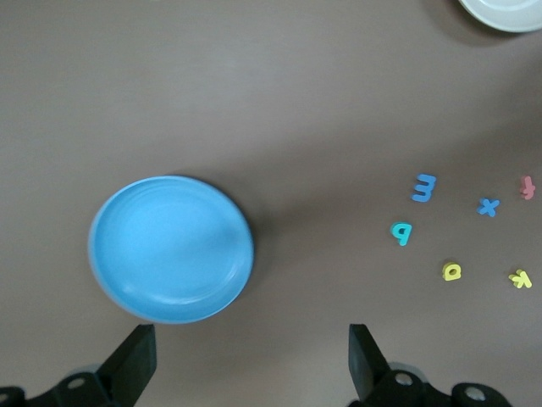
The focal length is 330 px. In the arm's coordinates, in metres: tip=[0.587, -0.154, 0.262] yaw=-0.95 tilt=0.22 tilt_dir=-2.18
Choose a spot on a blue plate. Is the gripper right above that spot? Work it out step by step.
Blue plate: pixel (170, 249)
Going straight down, the gripper lands at: (249, 195)
Gap right in the picture ≈ -0.104 m
Gap up in the picture ≈ -0.066 m
Picture right, in the arm's axes = (cos(yaw), sin(yaw)) = (cos(-0.95), sin(-0.95)) = (0.582, -0.813)
Picture up, in the arm's axes = (-sin(yaw), cos(yaw)) = (0.813, 0.582)
Move = gap right · picture right + gap up · picture up = -0.104 · (0.582, -0.813) + (-0.066) · (0.813, 0.582) = (-0.114, 0.046) m
Goal = tip + move = (0.587, -0.154) + (-0.114, 0.046) = (0.473, -0.108) m
Length of the move = √((-0.114)² + 0.046²) = 0.123 m
Lined up (within 0.02 m)? 0.123 ≥ 0.02, so no
